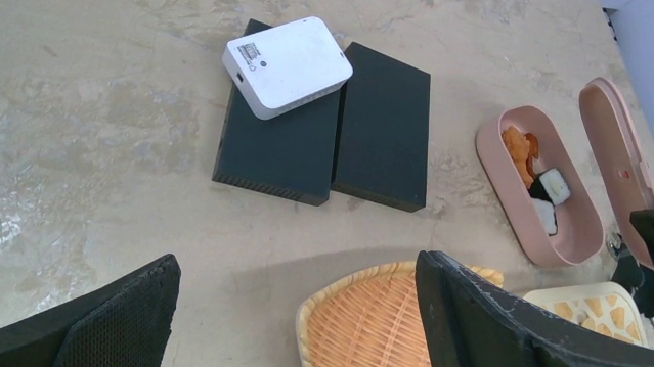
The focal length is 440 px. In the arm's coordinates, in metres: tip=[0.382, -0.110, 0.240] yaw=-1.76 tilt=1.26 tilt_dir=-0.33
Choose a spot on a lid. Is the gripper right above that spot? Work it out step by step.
Lid: at (615, 143)
Going straight down, the gripper lands at: (203, 318)
Offset right in the picture ≈ 0.320 m
Offset up in the picture ≈ 0.148 m
Picture right, in the arm's axes = (cos(yaw), sin(yaw)) = (cos(-1.76), sin(-1.76)) = (-0.188, -0.982)
Picture up, in the arm's axes = (-sin(yaw), cos(yaw)) = (0.982, -0.188)
Move = offset right × picture right + offset up × picture up = 0.320 × (-0.188, -0.982) + 0.148 × (0.982, -0.188) = (0.085, -0.342) m
Goal = tip + move = (0.382, -0.110) + (0.085, -0.342) = (0.467, -0.452) m
Length of the move = √(0.085² + (-0.342)²) = 0.352 m
Lined up (within 0.02 m)? 0.352 ≥ 0.02, so no
